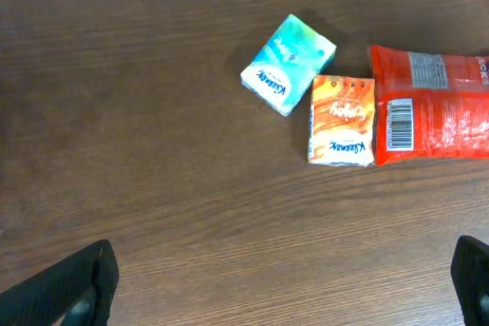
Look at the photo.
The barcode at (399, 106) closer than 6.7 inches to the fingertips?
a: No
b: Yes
a
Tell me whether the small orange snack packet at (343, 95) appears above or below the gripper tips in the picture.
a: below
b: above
b
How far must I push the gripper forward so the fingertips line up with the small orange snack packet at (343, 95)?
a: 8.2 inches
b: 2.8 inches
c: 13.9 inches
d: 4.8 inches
a
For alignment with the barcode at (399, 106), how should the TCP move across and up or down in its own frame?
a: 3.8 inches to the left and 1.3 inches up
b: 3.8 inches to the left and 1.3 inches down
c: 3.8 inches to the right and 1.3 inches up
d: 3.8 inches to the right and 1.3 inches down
d
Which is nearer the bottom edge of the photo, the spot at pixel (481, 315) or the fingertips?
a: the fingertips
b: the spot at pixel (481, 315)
b
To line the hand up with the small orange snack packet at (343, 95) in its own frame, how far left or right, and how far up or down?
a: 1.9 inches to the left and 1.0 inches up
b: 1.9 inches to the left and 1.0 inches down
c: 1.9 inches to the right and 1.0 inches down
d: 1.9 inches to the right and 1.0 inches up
c
